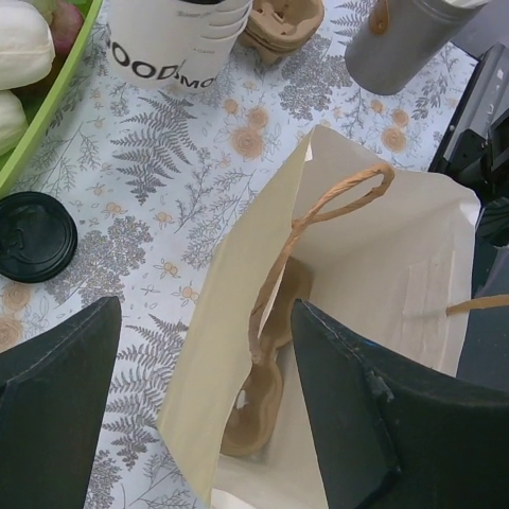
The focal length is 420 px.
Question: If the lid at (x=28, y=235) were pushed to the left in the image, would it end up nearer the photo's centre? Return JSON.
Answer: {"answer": "no"}

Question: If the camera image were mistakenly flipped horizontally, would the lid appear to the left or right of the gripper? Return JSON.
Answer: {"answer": "right"}

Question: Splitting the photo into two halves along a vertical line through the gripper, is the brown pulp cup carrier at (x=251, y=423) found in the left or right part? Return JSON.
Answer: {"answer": "right"}

